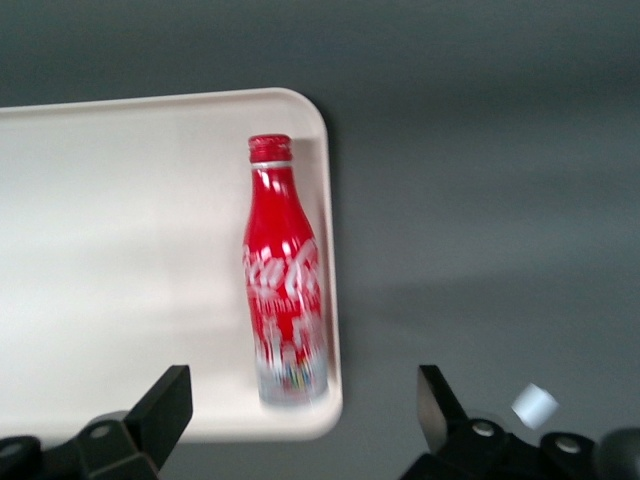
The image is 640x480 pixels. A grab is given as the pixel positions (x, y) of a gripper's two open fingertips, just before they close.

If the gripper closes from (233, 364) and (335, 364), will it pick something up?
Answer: No

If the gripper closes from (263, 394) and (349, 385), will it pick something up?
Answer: No

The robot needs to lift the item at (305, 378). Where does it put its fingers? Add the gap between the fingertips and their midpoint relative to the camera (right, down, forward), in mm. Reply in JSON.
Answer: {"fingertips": [[238, 279], [334, 274]], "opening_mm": 72, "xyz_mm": [-29, 27, 285]}

